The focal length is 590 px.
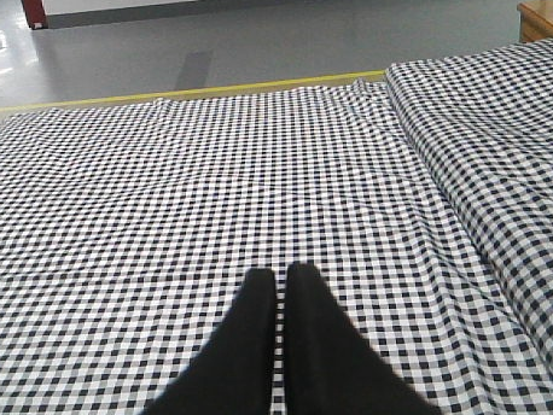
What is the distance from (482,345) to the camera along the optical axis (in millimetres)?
708

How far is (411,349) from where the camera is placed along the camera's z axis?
2.349 ft

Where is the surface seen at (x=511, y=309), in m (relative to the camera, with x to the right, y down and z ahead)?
(0.284, 0.122, 0.738)

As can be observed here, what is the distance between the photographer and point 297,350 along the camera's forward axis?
0.093 metres

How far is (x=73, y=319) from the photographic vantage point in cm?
82.8

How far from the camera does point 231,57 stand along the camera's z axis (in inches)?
141.43

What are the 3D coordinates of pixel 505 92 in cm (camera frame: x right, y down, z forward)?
(45.4, -22.9, 117.6)

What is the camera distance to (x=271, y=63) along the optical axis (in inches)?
133.13

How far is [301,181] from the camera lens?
3.595 ft

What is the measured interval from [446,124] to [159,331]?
2.088 ft

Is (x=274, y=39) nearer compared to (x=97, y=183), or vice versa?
(x=97, y=183)

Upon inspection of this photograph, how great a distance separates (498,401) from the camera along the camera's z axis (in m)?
0.643

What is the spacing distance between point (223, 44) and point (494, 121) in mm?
3012

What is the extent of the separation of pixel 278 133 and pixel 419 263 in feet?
1.799

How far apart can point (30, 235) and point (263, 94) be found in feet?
2.316

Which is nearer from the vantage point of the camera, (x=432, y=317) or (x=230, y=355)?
(x=230, y=355)

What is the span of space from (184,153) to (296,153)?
245 mm

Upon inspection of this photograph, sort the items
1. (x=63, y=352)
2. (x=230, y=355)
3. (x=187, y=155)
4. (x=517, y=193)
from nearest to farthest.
1. (x=230, y=355)
2. (x=63, y=352)
3. (x=517, y=193)
4. (x=187, y=155)

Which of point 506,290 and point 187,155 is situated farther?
point 187,155

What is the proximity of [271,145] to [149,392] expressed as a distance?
66.0 centimetres

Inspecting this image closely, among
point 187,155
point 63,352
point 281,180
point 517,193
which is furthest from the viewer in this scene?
point 187,155

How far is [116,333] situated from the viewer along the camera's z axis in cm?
79.3

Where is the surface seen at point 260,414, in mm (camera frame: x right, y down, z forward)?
(-2, 24, 73)
